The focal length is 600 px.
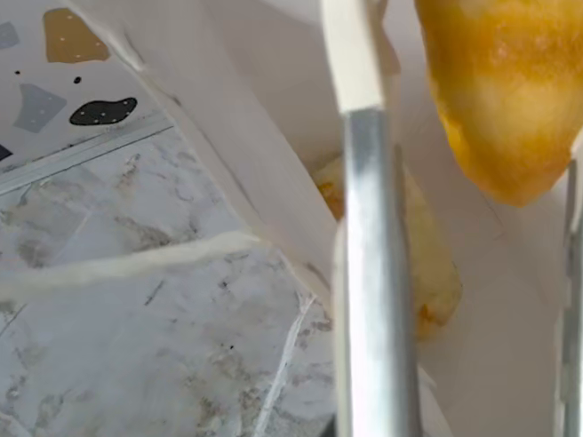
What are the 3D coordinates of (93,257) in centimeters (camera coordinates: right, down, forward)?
(-12.1, 1.9, 47.8)

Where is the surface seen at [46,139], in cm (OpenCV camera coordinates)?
(-19.1, -6.9, 59.0)

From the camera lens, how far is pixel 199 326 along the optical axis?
43.3 centimetres

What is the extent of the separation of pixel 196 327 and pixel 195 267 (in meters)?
0.04

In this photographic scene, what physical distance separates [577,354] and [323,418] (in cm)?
32.3

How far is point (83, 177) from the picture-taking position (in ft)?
1.69

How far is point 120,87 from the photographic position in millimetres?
574

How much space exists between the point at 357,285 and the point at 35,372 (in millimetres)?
398

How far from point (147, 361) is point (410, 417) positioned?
1.210 feet

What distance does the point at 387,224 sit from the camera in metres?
0.08

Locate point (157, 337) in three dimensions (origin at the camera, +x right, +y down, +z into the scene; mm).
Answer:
(-73, 64, 437)

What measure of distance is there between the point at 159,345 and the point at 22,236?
13.3 cm

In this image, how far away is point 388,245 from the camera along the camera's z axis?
8.0 centimetres

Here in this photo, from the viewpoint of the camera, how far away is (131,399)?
420mm

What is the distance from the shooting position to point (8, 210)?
0.51 m

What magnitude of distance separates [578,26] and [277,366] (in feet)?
1.10

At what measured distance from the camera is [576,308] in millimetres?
75

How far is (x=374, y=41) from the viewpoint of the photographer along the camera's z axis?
0.286 feet
